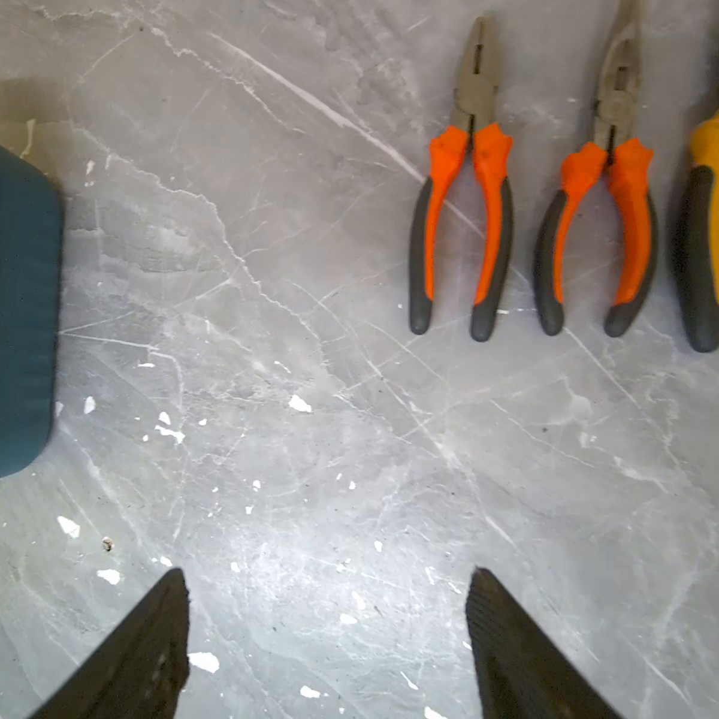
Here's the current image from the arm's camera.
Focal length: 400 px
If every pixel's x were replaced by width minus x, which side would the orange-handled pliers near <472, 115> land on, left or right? left
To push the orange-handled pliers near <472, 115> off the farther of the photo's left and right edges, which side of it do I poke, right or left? right
